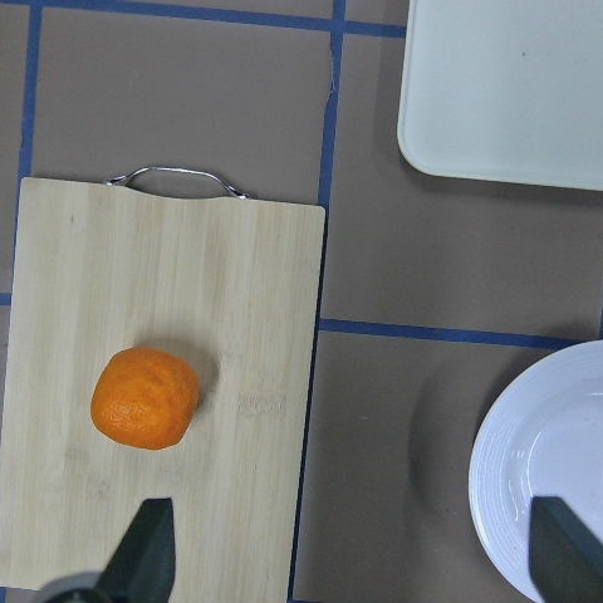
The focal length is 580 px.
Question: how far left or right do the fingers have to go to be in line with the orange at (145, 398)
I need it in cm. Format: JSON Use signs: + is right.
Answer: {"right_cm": -12.3}

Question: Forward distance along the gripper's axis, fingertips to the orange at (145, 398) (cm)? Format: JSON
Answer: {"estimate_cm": 24.2}

